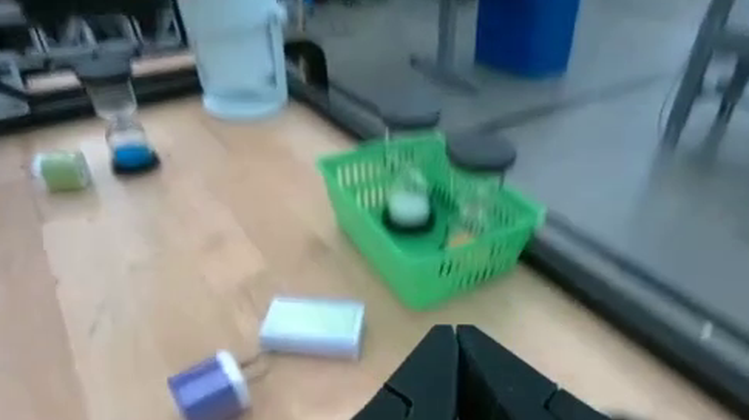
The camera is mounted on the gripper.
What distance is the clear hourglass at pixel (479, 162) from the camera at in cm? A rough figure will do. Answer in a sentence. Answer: In camera coordinates, the clear hourglass at pixel (479, 162) has a depth of 31 cm.
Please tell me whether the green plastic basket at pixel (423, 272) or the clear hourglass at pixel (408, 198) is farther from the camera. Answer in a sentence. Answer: Between the green plastic basket at pixel (423, 272) and the clear hourglass at pixel (408, 198), the more distant from the lens is the clear hourglass.
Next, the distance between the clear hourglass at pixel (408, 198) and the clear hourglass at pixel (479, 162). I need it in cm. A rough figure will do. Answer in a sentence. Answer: The clear hourglass at pixel (479, 162) lies at a distance from the clear hourglass at pixel (408, 198) of about 11 cm.
